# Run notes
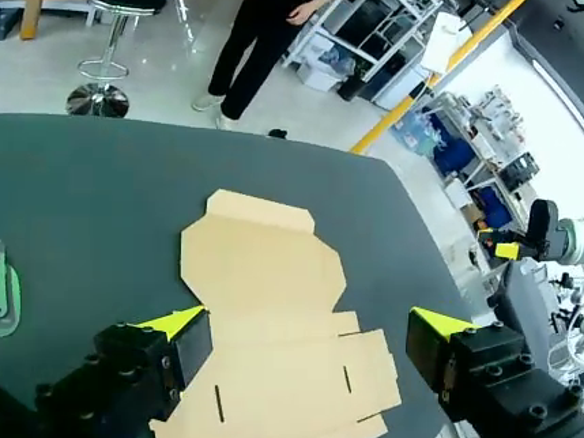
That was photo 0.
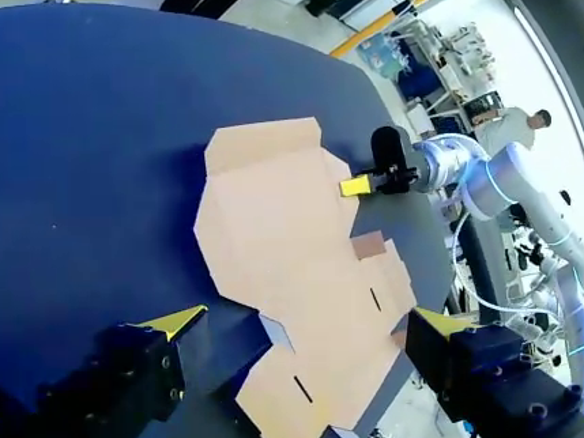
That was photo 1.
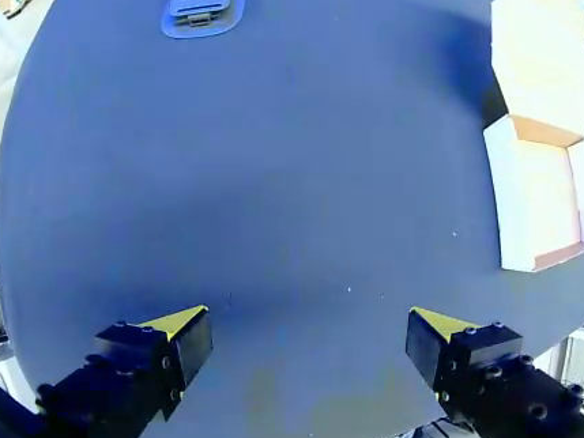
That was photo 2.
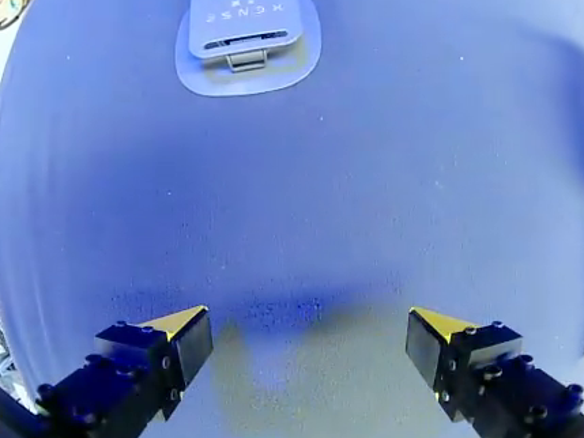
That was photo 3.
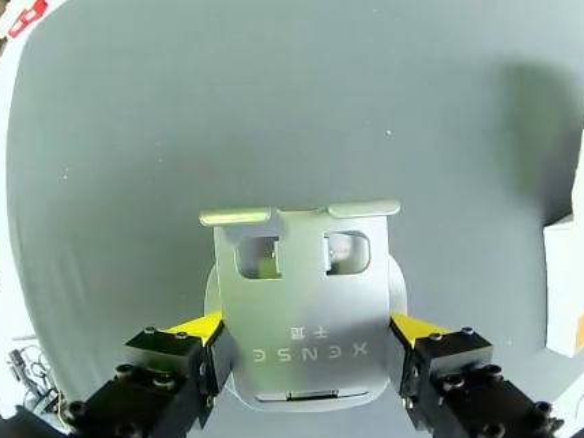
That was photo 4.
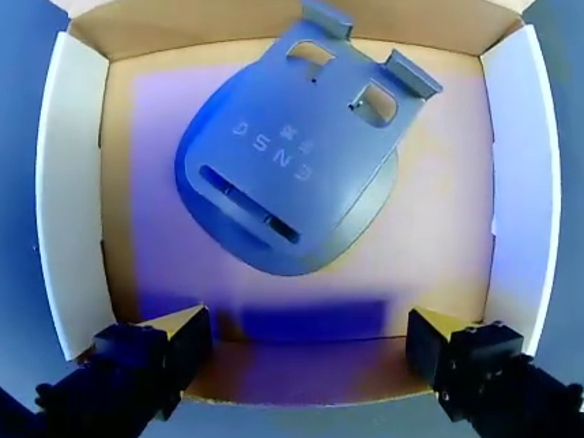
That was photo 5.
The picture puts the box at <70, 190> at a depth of 9.9 cm.
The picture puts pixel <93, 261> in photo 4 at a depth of 19.2 cm.
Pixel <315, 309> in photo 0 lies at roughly 40.1 cm from the camera.
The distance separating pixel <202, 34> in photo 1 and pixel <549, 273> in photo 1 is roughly 169.9 cm.
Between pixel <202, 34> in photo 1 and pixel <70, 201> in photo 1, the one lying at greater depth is pixel <202, 34> in photo 1.
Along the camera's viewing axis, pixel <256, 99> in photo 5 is 8.9 cm out.
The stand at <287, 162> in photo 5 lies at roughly 9.1 cm from the camera.
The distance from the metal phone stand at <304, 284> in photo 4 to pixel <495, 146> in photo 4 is 21.5 cm.
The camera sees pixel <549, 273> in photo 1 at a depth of 102.0 cm.
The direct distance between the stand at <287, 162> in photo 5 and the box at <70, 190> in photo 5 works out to 9.8 cm.
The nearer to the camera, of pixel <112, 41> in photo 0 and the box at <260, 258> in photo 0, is the box at <260, 258> in photo 0.
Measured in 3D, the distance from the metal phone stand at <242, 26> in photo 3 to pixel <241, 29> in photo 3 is 0.2 cm.
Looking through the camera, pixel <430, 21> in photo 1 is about 342.0 cm away.
